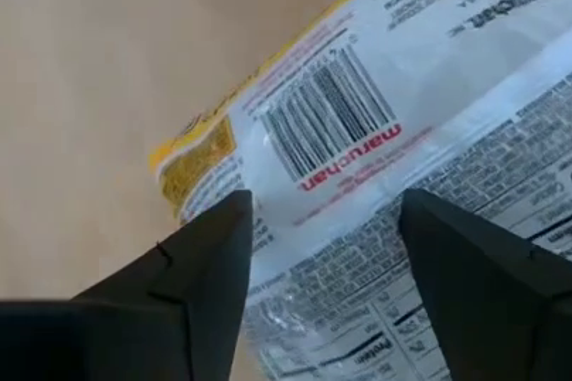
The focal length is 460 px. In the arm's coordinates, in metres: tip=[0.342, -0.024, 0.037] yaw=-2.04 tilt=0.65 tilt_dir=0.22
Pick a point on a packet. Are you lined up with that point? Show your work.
Packet: pixel (504, 81)
Where the gripper would land if lowered vertically: (328, 206)
Gap right in the image ≈ 0.040 m
Gap up in the image ≈ 0.028 m
Image right, in the arm's axes = (cos(yaw), sin(yaw)) = (cos(-2.04), sin(-2.04)) = (-0.452, -0.892)
Image up, in the arm's axes = (-sin(yaw), cos(yaw)) = (0.892, -0.452)
Move = gap right · image right + gap up · image up = 0.040 · (-0.452, -0.892) + 0.028 · (0.892, -0.452) = (0.007, -0.048) m
Target = tip + move = (0.342, -0.024) + (0.007, -0.048) = (0.349, -0.072) m
Distance to move = √(0.007² + (-0.048)²) = 0.049 m
Lined up (within 0.02 m)? 0.049 ≥ 0.02, so no
